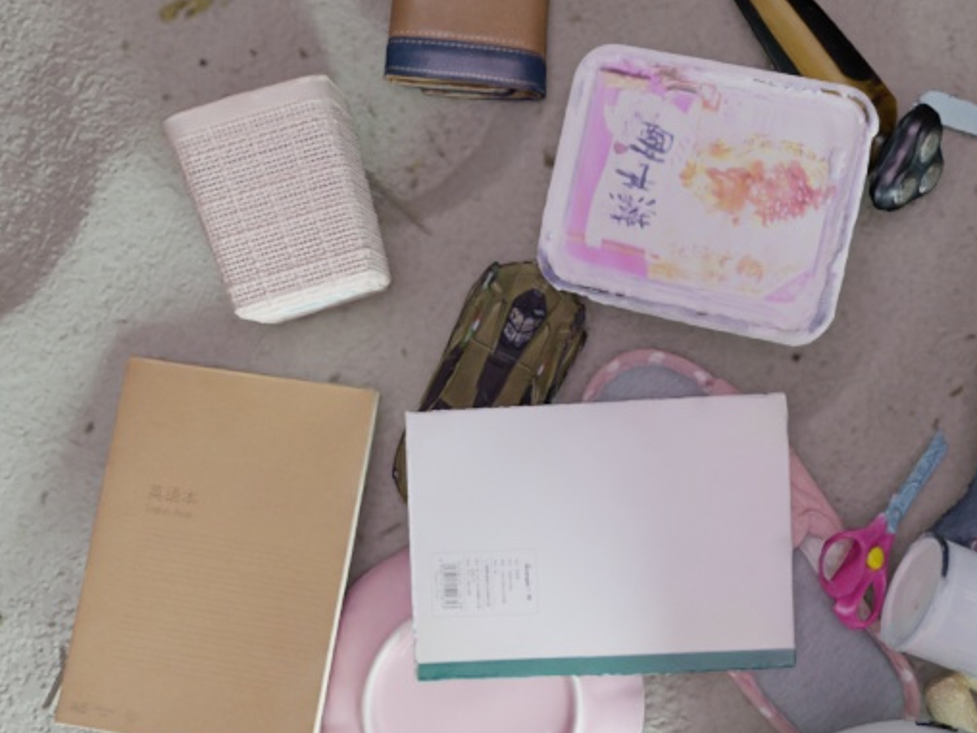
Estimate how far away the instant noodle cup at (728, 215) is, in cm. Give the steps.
Edges: (555, 159), (857, 224)
Actual size parallel to the image plane ~ 16.8 cm
Size in pixels = sqrt((857 - 555)**2 + (224 - 159)**2) = 309 px
Focal length ~ 1760 px
Depth = focal length * actual size / size in pixels = 1760 * 16.8 / 309 = 95.7 cm
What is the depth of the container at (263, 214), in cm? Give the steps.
Edges: (247, 91), (318, 313)
Actual size parallel to the image plane ~ 12.6 cm
Size in pixels = sqrt((318 - 247)**2 + (313 - 91)**2) = 233 px
Depth = focal length * actual size / size in pixels = 1760 * 12.6 / 233 = 95.2 cm
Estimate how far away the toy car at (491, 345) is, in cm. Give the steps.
Edges: (418, 408), (583, 301)
Actual size parallel to the image plane ~ 11.0 cm
Size in pixels = sqrt((583 - 418)**2 + (408 - 301)**2) = 197 px
Depth = focal length * actual size / size in pixels = 1760 * 11.0 / 197 = 98.3 cm
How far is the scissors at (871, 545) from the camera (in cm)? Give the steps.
Edges: (935, 432), (855, 630)
Actual size parallel to the image plane ~ 11.9 cm
Size in pixels = sqrt((935 - 855)**2 + (630 - 432)**2) = 214 px
Depth = focal length * actual size / size in pixels = 1760 * 11.9 / 214 = 97.9 cm
